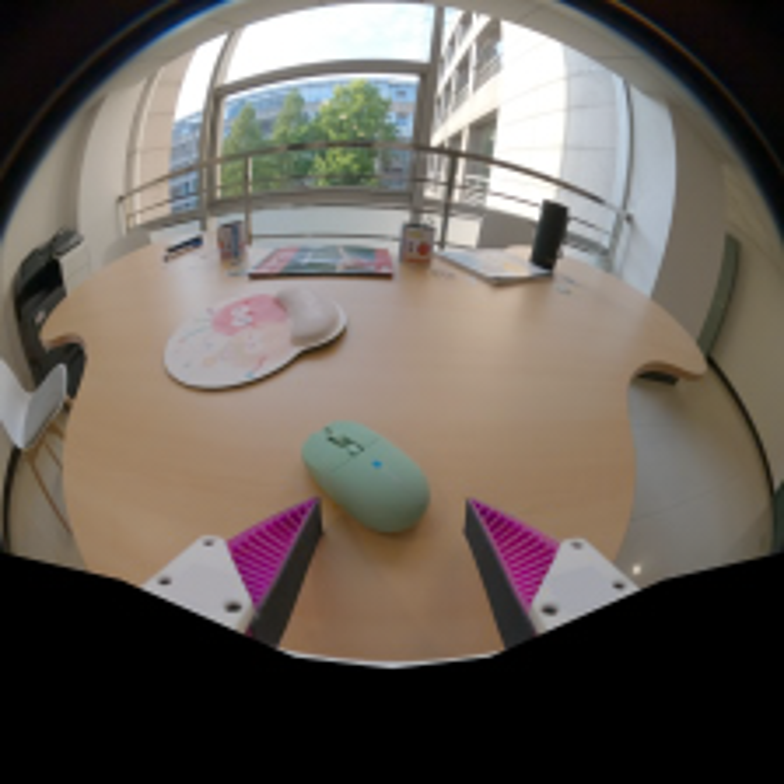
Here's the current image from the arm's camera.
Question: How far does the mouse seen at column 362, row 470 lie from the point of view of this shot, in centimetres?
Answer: About 19.3 cm.

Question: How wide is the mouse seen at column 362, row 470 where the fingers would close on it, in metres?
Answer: About 0.052 m.

